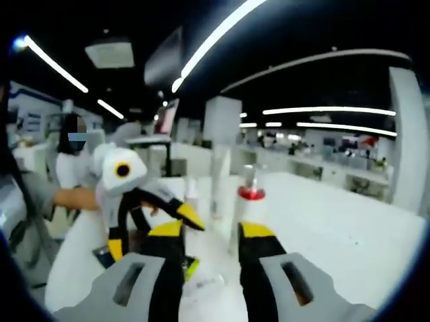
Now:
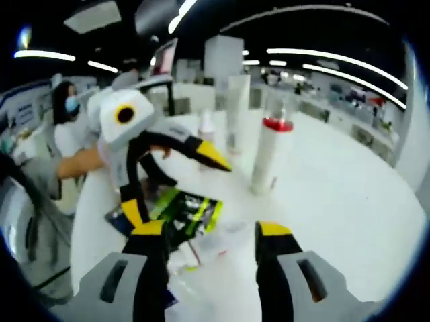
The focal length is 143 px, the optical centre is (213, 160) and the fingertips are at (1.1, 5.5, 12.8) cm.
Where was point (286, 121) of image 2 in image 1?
[257, 189]
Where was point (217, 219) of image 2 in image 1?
[192, 274]
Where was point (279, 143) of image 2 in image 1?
[251, 210]
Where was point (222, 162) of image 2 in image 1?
[199, 223]
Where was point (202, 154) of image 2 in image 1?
[182, 214]
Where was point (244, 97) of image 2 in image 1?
[225, 167]
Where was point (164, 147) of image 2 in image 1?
[153, 206]
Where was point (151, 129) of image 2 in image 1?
[142, 187]
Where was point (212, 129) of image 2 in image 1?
[196, 196]
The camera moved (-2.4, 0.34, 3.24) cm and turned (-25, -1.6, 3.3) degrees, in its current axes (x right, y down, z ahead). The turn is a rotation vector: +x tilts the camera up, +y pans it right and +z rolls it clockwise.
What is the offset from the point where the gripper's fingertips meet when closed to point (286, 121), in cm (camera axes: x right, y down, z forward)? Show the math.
Match in image 1: (257, 189)
Lens distortion: too large to triangulate
Depth by eye: about 16.3 cm
Right of the camera: about 9.5 cm
Down from the camera: about -5.2 cm
Offset = (right, down, depth) - fingertips = (9.5, -5.2, 16.3) - (1.1, 5.5, 12.8) = (8.4, -10.7, 3.5) cm
Between the fingers? no
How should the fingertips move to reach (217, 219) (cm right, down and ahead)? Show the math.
Match in image 1: (192, 274)
Lens distortion: too large to triangulate
Depth by eye: about 19.4 cm
Right of the camera: about 0.6 cm
Down from the camera: about 8.4 cm
Offset = (right, down, depth) - fingertips = (0.6, 8.4, 19.4) - (1.1, 5.5, 12.8) = (-0.5, 2.9, 6.6) cm
Between the fingers? no
